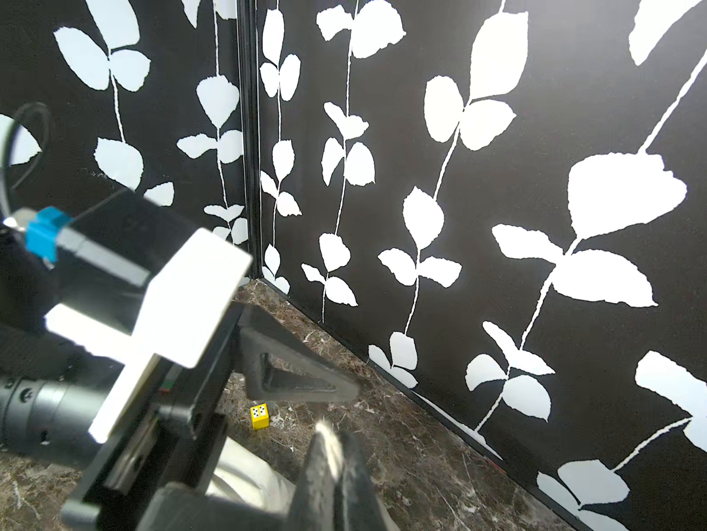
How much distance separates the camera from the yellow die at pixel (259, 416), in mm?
534 mm
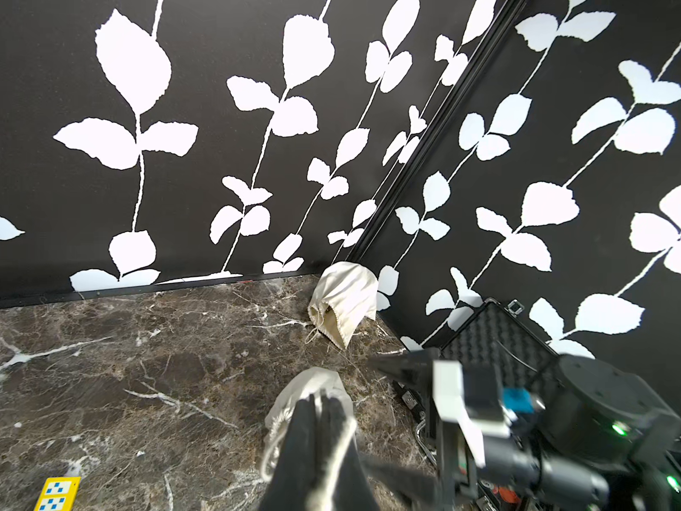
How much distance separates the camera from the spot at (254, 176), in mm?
556 mm
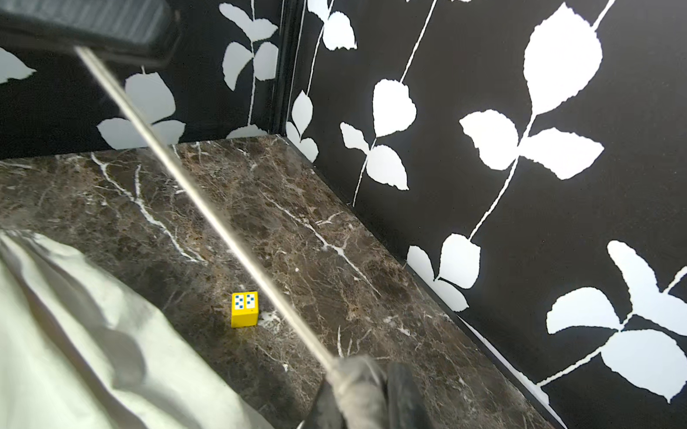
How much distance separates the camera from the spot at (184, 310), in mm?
369 mm
